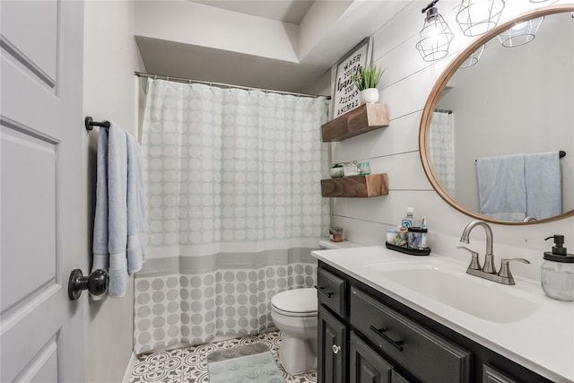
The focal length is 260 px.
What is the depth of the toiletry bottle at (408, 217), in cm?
143.3
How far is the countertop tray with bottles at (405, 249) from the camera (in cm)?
132.5
